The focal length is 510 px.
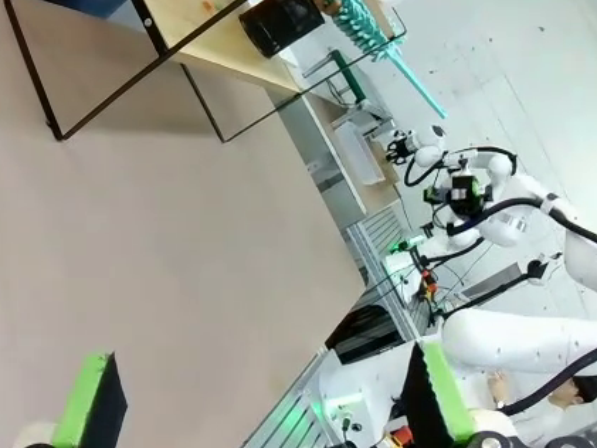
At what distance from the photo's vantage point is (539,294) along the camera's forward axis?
138.04 inches

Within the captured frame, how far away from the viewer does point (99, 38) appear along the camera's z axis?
67.0 centimetres

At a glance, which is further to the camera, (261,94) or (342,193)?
(342,193)

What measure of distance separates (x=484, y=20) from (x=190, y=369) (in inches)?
145.87

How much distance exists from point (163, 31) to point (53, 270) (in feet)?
0.756

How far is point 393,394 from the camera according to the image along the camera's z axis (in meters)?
1.018

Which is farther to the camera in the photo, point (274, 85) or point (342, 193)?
point (342, 193)

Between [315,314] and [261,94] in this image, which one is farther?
[261,94]

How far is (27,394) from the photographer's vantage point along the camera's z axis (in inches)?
12.32

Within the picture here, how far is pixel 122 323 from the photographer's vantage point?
1.457ft

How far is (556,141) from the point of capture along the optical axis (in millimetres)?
3341

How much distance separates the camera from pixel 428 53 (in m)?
3.647

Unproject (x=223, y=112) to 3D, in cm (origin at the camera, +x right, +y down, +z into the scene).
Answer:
(-14.1, -21.3, 95.2)

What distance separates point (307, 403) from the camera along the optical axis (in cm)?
96.8

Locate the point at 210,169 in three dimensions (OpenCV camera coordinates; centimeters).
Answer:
(-13.6, -8.6, 78.5)

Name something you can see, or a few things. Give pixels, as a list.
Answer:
- shelf (204, 19)

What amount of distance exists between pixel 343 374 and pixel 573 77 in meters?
3.198

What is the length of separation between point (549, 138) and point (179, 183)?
3.380 metres
